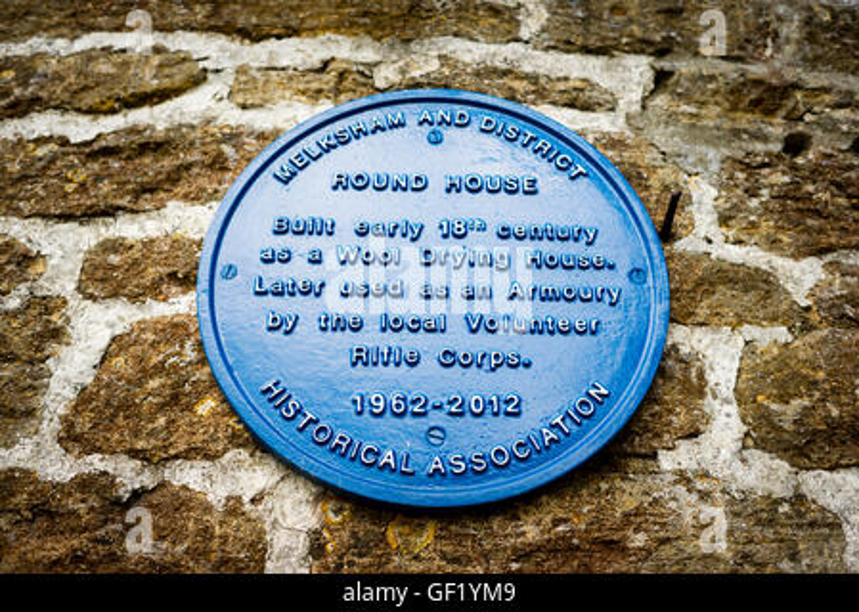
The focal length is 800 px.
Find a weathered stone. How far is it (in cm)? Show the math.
Position in the image: (590, 532)
Endpoints: (314, 536), (838, 528)
Size in pixels = sqrt((838 - 314)**2 + (536 - 528)**2) = 524 px
Physical size ~ 38.0 cm
Depth = focal length * physical size / size in pixels = 800 * 38.0 / 524 = 58.0 cm
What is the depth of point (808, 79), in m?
0.727
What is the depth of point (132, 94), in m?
0.698
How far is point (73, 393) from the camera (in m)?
0.614
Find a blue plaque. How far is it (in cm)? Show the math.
Position in the image: (431, 297)
Endpoints: (198, 285), (664, 312)
Size in pixels = sqrt((664 - 198)**2 + (312 - 285)**2) = 467 px
Physical size ~ 36.0 cm
Depth = focal length * physical size / size in pixels = 800 * 36.0 / 467 = 61.7 cm
